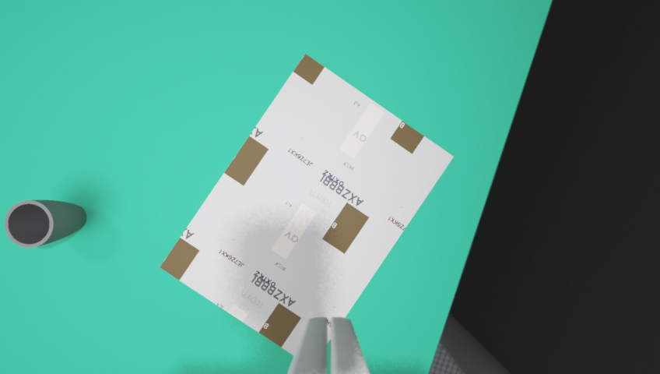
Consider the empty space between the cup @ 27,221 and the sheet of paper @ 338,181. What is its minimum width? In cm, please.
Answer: 9
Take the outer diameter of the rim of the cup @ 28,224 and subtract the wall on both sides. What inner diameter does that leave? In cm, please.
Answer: 4
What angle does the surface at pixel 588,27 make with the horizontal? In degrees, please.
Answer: 90
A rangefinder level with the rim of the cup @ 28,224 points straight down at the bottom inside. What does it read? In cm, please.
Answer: 6
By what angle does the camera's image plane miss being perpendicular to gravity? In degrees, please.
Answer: 2
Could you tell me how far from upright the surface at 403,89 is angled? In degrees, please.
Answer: 90
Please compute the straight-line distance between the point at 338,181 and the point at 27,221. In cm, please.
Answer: 33
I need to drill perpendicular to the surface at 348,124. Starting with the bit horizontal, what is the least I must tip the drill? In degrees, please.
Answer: 90
